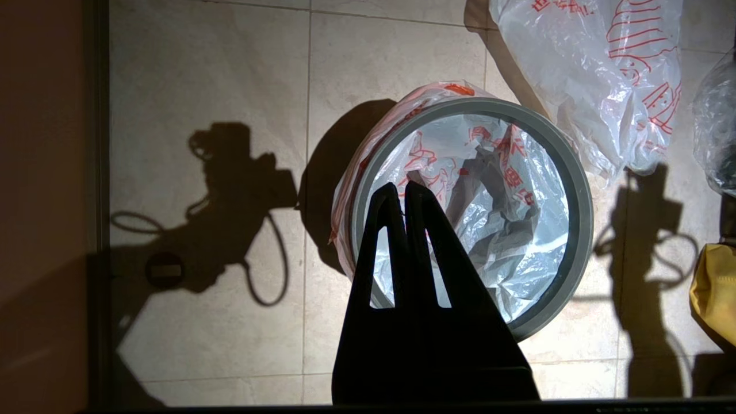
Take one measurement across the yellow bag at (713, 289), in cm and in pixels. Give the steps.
Actual size: about 16.3 cm
Edge pixels: (713, 244), (713, 329)
Size in pixels = 329 - 244 = 85 px
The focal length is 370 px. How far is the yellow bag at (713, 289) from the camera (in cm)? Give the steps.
Depth = focal length * actual size / size in pixels = 370 * 16.3 / 85 = 71.0 cm
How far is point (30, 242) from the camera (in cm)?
44.3
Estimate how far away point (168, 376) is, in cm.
61.3
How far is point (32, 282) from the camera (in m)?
0.447
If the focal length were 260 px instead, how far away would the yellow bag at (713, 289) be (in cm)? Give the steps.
Depth = focal length * actual size / size in pixels = 260 * 16.3 / 85 = 49.9 cm
